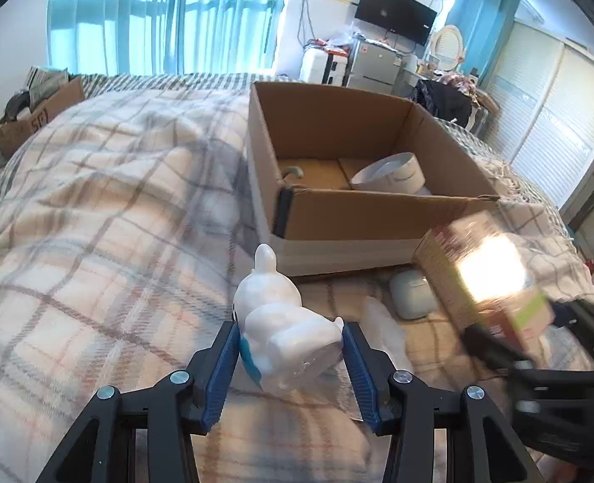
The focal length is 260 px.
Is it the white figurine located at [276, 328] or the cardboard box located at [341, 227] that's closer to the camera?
It's the white figurine.
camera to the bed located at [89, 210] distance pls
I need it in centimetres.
Depth: 15.3 centimetres.
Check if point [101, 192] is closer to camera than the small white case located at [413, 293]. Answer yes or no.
yes
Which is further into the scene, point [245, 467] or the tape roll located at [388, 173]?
The tape roll located at [388, 173] sits farther back.
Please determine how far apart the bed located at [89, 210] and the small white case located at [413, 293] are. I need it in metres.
Looks like 0.293 metres.
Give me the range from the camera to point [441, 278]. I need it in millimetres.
Close to 147 millimetres.
